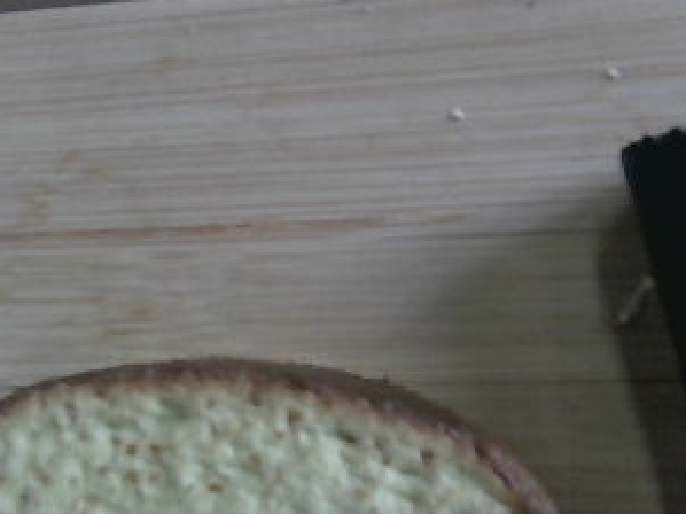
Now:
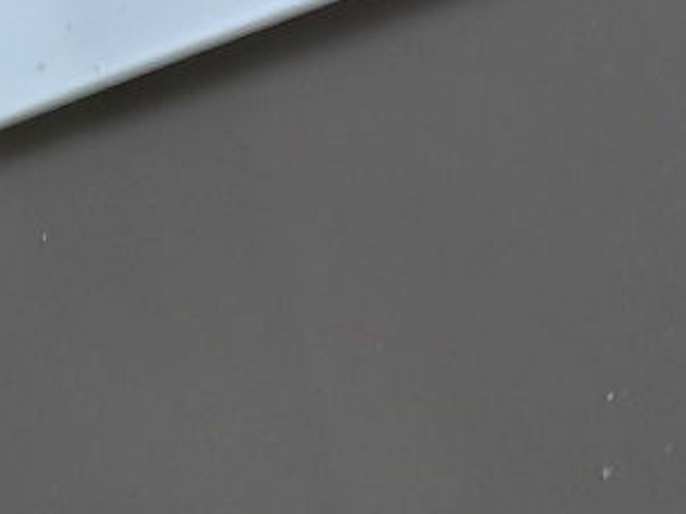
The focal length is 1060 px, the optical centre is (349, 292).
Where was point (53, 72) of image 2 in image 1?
out of view
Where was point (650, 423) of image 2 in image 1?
out of view
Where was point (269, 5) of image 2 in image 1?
out of view
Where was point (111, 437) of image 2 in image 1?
out of view
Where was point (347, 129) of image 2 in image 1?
out of view
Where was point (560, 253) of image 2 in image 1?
out of view
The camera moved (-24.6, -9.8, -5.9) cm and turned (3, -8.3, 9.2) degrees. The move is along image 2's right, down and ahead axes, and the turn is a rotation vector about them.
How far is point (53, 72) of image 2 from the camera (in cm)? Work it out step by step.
Same point in image 1: out of view, so can't triangulate
Depth ≈ 37.7 cm
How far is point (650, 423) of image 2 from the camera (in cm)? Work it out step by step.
Same point in image 1: out of view, so can't triangulate
Depth ≈ 30.9 cm
